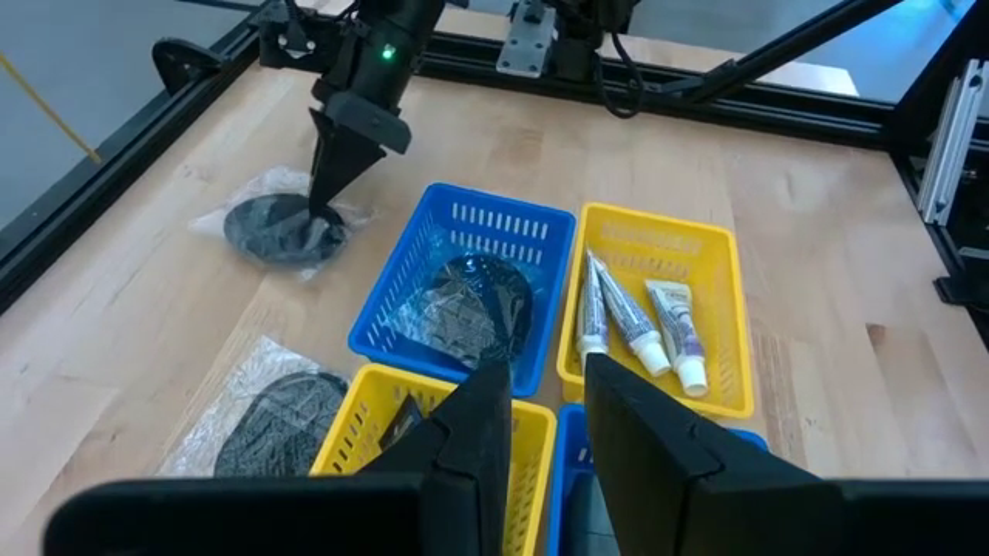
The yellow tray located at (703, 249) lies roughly 0.303m from the fingertips.
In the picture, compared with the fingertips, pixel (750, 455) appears lower.
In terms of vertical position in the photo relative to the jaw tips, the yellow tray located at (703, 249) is further up.
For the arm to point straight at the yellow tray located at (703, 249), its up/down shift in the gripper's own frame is 0.048m down.
